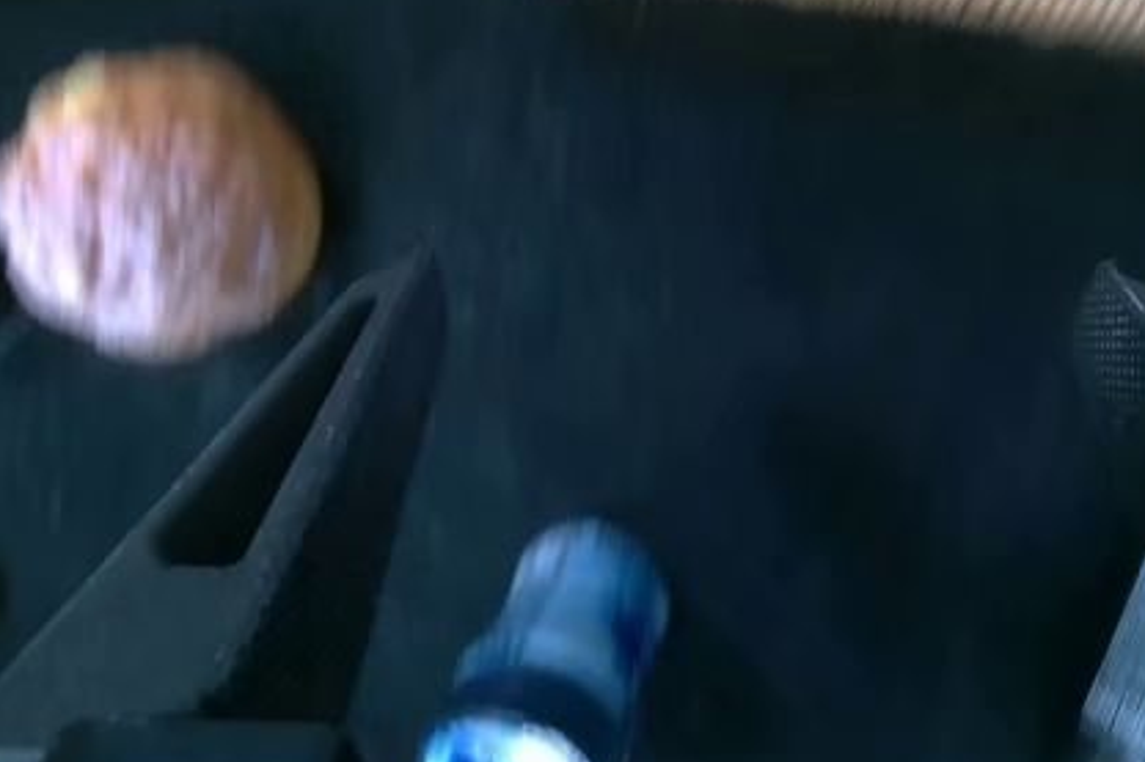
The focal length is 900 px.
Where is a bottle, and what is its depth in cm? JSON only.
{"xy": [529, 735], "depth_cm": 19.8}
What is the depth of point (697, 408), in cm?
26.0
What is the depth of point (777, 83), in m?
0.23
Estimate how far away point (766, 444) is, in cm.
26.0
